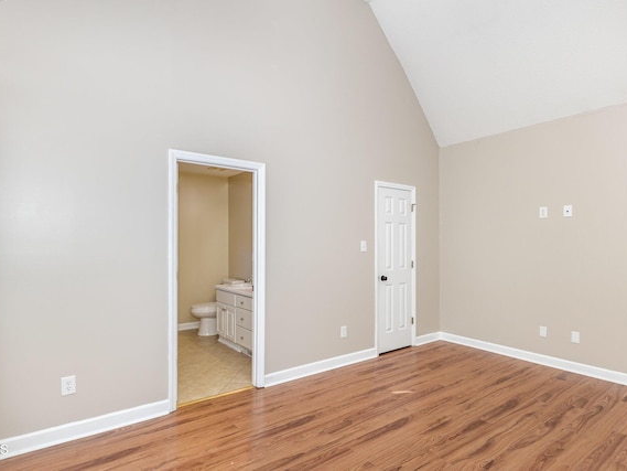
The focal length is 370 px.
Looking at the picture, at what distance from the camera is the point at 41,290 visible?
2.52 meters

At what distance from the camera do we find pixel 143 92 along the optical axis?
9.50ft

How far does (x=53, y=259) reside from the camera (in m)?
2.56

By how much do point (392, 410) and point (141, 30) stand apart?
3635 millimetres

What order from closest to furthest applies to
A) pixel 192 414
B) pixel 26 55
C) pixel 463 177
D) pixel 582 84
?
pixel 26 55, pixel 192 414, pixel 582 84, pixel 463 177

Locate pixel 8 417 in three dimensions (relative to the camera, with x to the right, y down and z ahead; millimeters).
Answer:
(-1970, 1176, 2423)

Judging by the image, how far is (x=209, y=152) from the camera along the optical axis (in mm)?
3206

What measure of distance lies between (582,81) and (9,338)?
17.5 feet

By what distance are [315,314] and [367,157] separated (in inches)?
76.5

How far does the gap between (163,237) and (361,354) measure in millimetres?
2594

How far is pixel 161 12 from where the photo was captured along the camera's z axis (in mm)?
2973

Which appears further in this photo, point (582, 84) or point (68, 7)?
point (582, 84)

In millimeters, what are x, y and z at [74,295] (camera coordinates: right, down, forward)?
(-1682, 419, 2627)

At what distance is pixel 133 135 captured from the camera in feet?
9.35

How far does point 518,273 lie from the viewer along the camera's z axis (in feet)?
14.4

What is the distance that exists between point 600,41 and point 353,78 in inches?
93.6

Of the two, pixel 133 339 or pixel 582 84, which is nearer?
pixel 133 339

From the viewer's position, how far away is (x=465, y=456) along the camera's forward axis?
7.71 feet

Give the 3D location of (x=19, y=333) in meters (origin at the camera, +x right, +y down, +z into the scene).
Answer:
(-1.93, 0.64, 2.46)

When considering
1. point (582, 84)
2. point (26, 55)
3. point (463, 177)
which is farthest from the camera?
point (463, 177)

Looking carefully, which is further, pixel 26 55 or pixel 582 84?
pixel 582 84

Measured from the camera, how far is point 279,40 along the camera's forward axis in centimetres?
365

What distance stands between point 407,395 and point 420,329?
1809 mm
